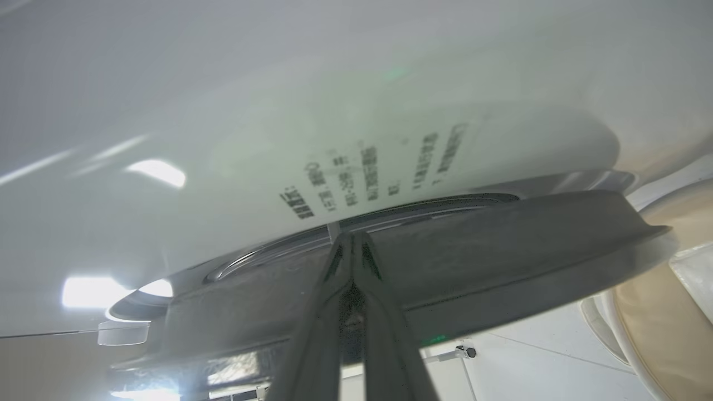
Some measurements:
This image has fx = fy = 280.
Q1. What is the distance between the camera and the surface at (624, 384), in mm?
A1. 551

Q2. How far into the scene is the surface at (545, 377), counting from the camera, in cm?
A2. 82.7

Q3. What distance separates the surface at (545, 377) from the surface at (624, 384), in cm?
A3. 32.0

